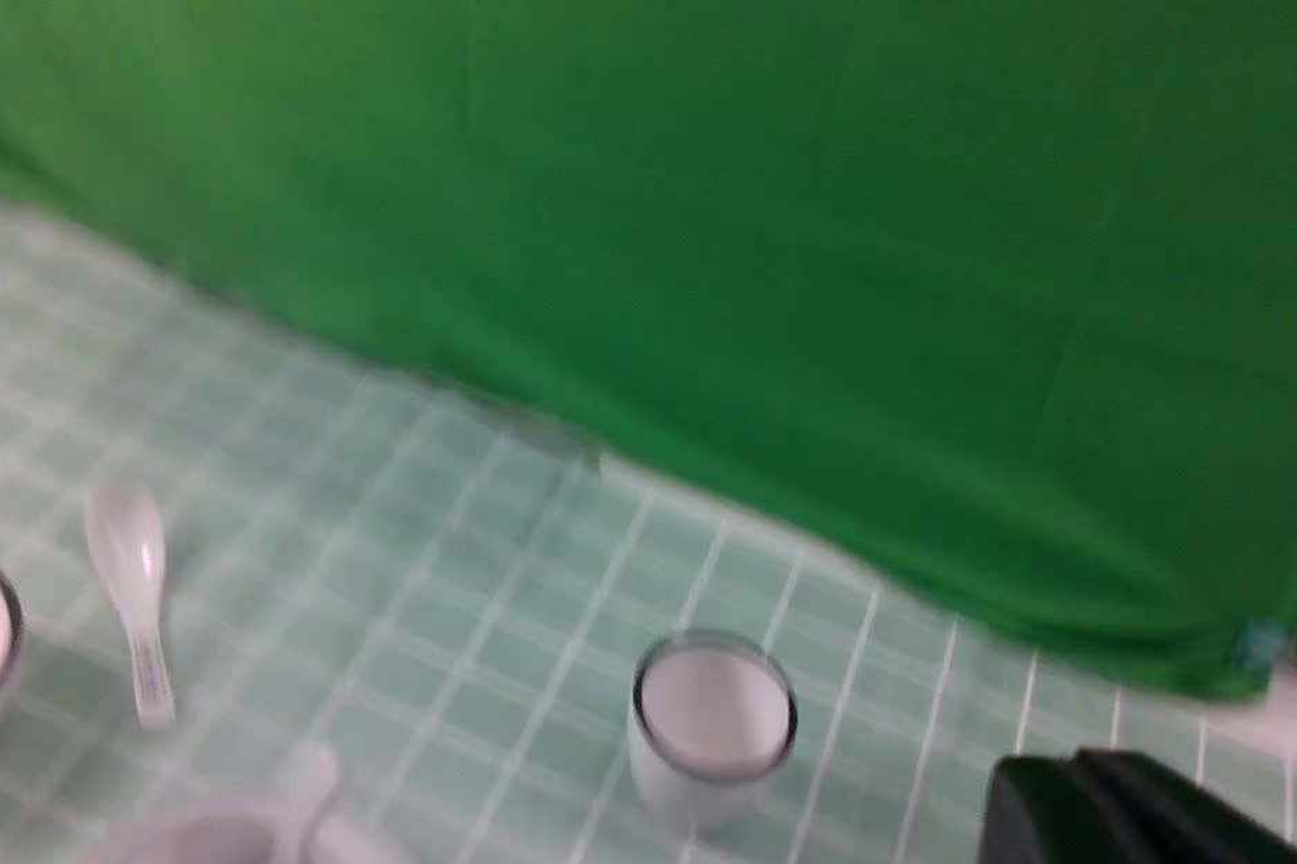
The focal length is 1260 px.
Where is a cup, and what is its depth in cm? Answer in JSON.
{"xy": [714, 706], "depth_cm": 60.0}
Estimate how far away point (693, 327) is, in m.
0.705
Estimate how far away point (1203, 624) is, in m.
0.707
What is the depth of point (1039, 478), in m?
0.686
